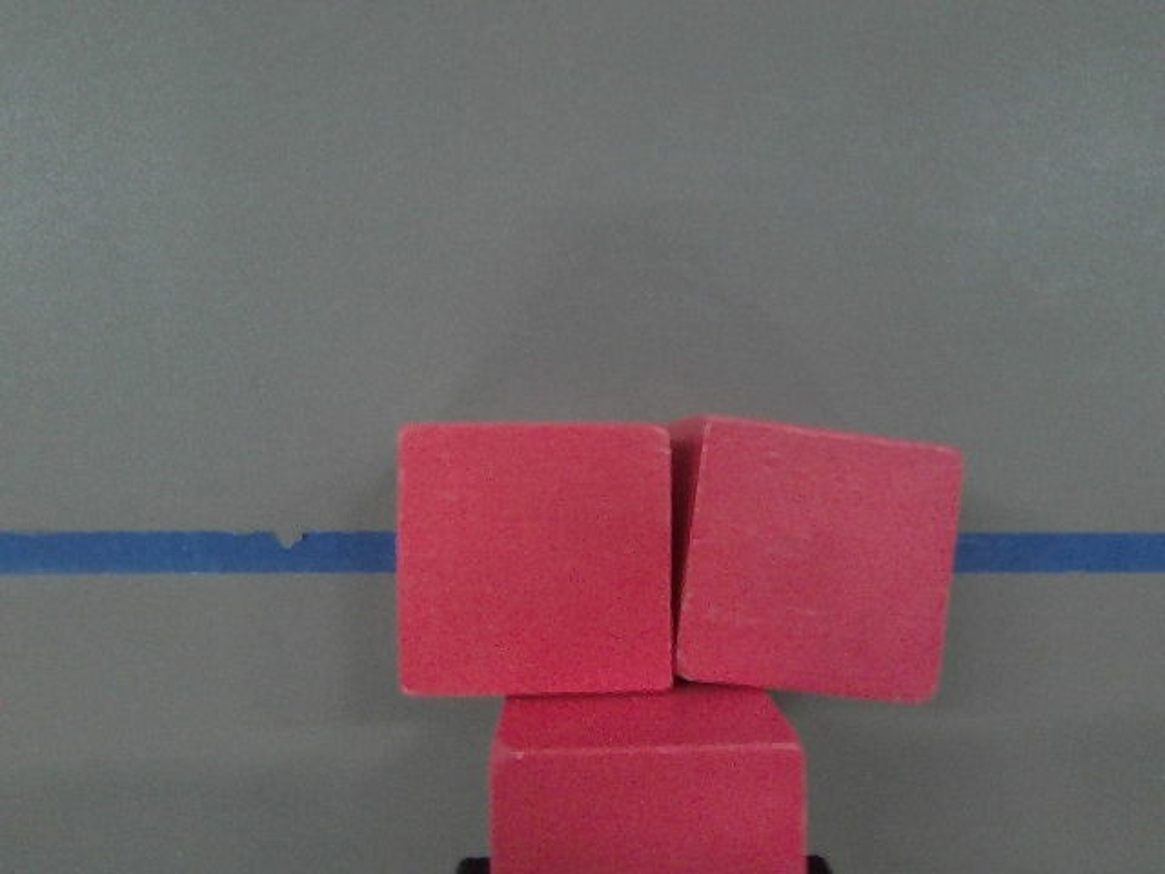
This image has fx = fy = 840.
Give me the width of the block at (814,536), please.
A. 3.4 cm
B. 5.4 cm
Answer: B.
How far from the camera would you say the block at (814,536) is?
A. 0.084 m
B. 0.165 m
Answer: B.
